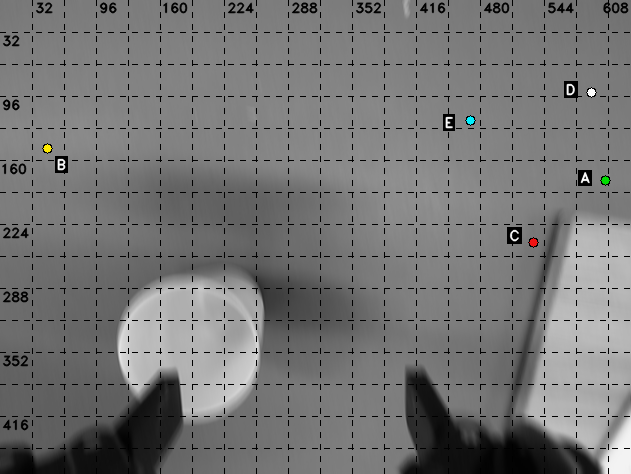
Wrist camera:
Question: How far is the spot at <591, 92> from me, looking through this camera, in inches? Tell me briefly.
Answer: Roughly 10.1 inches.

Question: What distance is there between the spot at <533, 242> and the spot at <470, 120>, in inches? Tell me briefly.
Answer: It comes to 3.8 inches.

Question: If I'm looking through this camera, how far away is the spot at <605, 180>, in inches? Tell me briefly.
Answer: That's 10.4 inches.

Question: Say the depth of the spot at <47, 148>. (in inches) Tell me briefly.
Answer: 10.6 inches, roughly.

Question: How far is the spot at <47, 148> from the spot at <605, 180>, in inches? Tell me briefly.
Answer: They're about 15.5 inches apart.

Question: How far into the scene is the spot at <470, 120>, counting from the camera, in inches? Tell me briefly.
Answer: Close to 10.3 inches.

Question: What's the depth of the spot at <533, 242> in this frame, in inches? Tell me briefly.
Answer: Its depth is about 10.6 inches.

